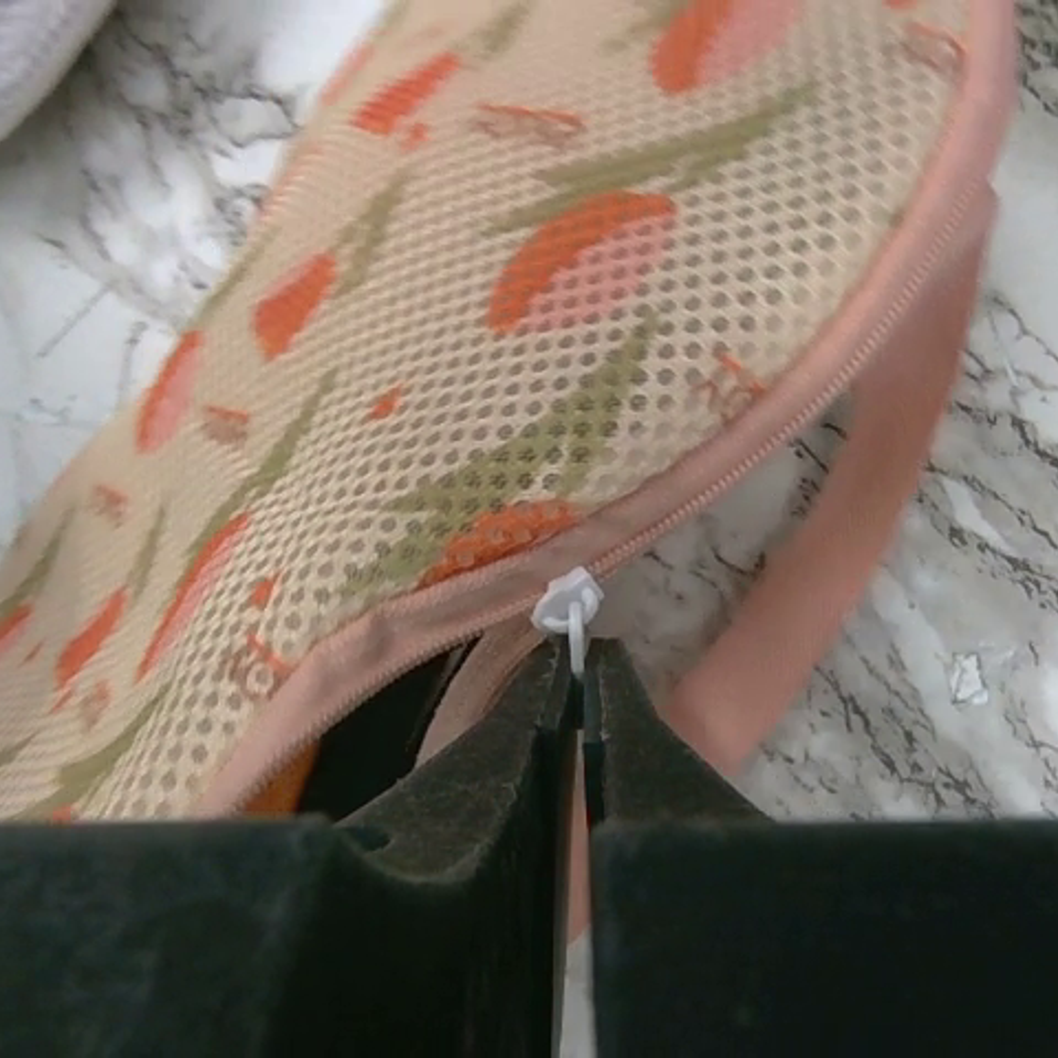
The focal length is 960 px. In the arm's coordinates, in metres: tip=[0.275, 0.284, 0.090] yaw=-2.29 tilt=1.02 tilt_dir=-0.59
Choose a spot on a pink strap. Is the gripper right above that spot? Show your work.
Pink strap: at (730, 699)
Where the gripper would land: (660, 655)
Error right in the image ~ 0.017 m
Error up in the image ~ -0.010 m
Image right, in the arm's axes = (cos(yaw), sin(yaw)) = (cos(-2.29), sin(-2.29)) = (-0.659, -0.752)
Image up, in the arm's axes = (-sin(yaw), cos(yaw)) = (0.752, -0.659)
Move = error right * image right + error up * image up = 0.017 * (-0.659, -0.752) + (-0.010) * (0.752, -0.659) = (-0.019, -0.006) m
New position = tip + move = (0.275, 0.284) + (-0.019, -0.006) = (0.256, 0.278) m
Length of the move = sqrt((-0.019)**2 + (-0.006)**2) = 0.01992 m
Lined up (within 0.02 m)? 0.01992 < 0.02, so yes
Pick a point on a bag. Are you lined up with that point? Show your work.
Bag: at (620, 230)
Where the gripper would land: (660, 655)
Error right in the image ~ 0.010 m, ignoring height (the point only appears left of the landing spot because of the viewpoint)
Error up in the image ~ 0.062 m
Image right, in the arm's axes = (cos(yaw), sin(yaw)) = (cos(-2.29), sin(-2.29)) = (-0.659, -0.752)
Image up, in the arm's axes = (-sin(yaw), cos(yaw)) = (0.752, -0.659)
Move = error right * image right + error up * image up = 0.010 * (-0.659, -0.752) + 0.062 * (0.752, -0.659) = (0.040, -0.048) m
New position = tip + move = (0.275, 0.284) + (0.040, -0.048) = (0.315, 0.236) m
Length of the move = sqrt(0.040**2 + (-0.048)**2) = 0.062 m
Lined up (within 0.02 m)? 0.062 >= 0.02, so no
